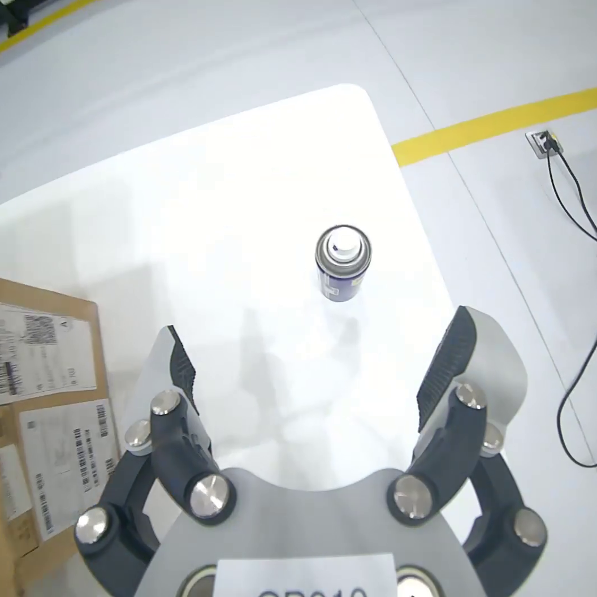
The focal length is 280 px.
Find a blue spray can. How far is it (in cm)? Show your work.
Pixel: (342, 261)
Endpoints: (315, 263), (370, 263)
Apparent size = 370 − 315 = 55 px
True size ≈ 4.2 cm
Distance = focal length × true size / apparent size = 280 × 4.2 / 55 = 21.4 cm
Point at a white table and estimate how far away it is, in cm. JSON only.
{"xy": [196, 225], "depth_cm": 31.7}
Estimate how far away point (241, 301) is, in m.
0.300
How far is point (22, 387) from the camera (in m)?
0.206
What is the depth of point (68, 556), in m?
0.194
